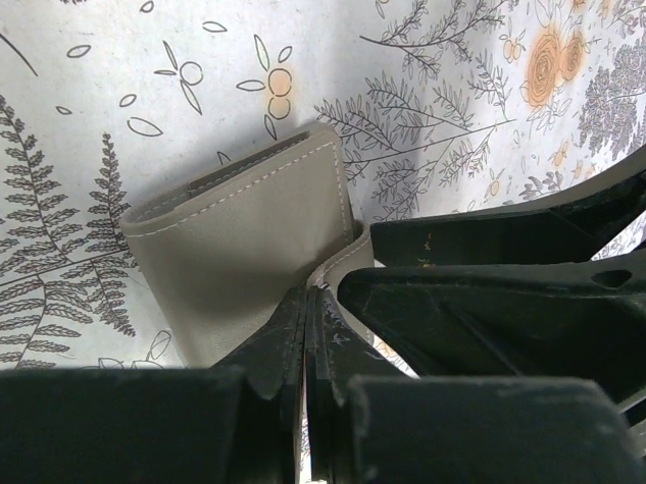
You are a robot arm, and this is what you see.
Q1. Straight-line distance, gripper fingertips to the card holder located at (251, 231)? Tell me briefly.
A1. About 33 mm.

